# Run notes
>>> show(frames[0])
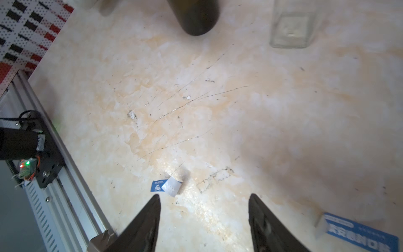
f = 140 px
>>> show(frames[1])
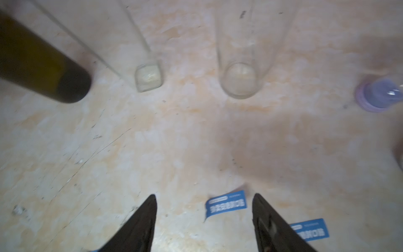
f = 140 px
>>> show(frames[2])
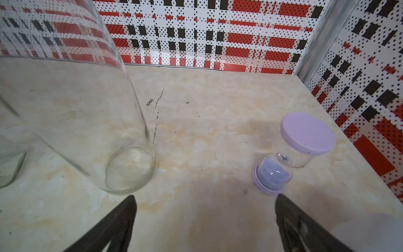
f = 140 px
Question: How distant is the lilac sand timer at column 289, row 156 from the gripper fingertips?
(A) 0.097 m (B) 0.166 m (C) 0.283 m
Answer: (A) 0.097 m

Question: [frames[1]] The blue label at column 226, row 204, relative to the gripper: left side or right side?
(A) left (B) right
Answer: (B) right

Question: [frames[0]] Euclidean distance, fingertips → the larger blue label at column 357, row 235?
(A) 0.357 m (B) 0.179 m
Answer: (B) 0.179 m

